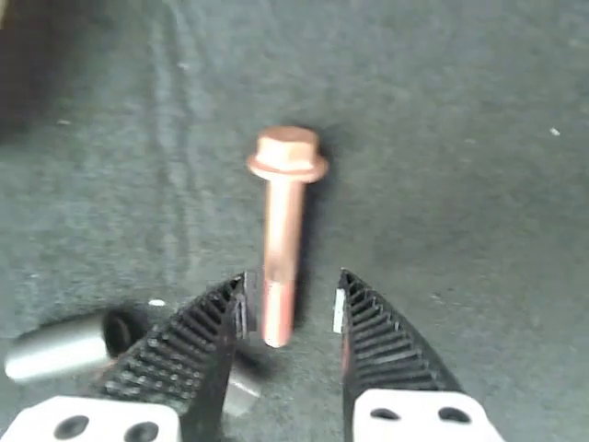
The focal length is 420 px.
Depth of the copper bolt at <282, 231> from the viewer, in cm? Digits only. 14.2
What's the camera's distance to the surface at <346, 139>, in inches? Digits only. 5.5
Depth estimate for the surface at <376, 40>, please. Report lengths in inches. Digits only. 4.9
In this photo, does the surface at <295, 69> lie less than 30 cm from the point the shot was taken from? yes
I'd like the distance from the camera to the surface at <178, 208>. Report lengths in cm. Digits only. 14.9
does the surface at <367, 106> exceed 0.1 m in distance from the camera yes
